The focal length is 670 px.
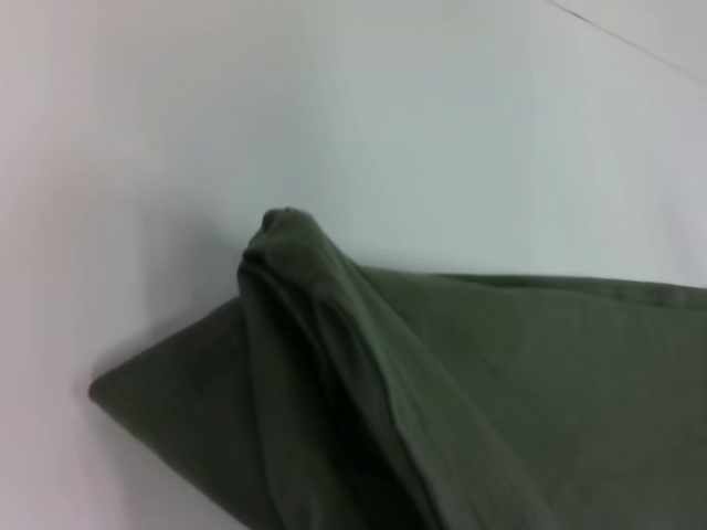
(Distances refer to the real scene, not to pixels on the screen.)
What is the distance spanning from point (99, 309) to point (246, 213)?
7.2 centimetres

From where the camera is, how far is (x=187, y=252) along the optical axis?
0.808 feet

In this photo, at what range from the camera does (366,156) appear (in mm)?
323

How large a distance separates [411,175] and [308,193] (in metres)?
0.07

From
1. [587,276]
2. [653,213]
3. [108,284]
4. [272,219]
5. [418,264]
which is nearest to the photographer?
[108,284]

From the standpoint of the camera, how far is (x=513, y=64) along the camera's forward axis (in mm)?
439

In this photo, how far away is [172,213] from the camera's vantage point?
24.7 centimetres

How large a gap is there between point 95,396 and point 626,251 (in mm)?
372

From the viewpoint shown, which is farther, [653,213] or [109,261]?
[653,213]

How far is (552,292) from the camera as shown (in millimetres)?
395

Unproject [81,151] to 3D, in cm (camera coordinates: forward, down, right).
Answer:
(23.1, -4.0, -9.0)

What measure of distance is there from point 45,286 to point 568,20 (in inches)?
17.45

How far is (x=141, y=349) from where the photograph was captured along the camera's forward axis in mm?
227

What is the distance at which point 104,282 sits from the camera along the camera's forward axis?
223mm

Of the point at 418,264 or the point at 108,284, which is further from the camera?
the point at 418,264

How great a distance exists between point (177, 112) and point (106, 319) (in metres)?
0.09

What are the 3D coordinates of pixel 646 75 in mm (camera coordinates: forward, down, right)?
(581, -166, 257)

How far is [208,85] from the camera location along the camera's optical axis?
27.4 centimetres

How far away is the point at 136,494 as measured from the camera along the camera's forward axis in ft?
0.70

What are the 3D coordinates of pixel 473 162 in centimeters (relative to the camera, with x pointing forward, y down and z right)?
(37.9, -6.0, 7.1)

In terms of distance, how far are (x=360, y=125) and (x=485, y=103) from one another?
0.11m

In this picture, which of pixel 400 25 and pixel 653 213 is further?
pixel 653 213

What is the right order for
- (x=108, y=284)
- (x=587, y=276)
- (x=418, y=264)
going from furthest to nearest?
(x=587, y=276) → (x=418, y=264) → (x=108, y=284)
